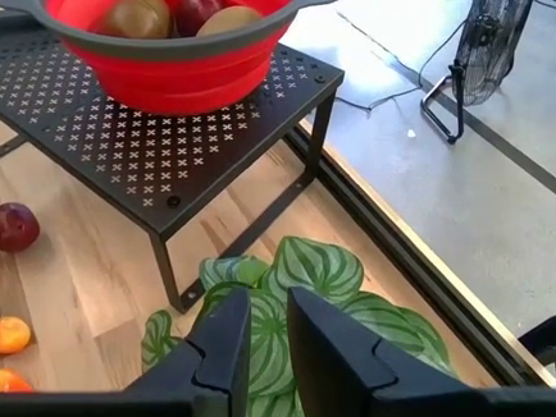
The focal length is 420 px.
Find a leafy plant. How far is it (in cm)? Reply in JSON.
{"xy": [317, 266], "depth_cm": 23.7}
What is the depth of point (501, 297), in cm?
129.5
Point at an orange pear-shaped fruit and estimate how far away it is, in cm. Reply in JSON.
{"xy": [5, 383], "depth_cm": 30.9}
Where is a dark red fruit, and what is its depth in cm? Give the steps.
Location: (12, 224)
Opposite edges: (0, 204), (22, 249)
Span in the image = sqrt((22 - 0)^2 + (249 - 204)^2) = 50 px
True span ≈ 4.7 cm
Depth = focal length * true span / span in the image = 420 * 4.7 / 50 = 39.5 cm
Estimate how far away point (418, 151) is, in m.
1.674
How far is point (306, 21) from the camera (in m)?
2.288
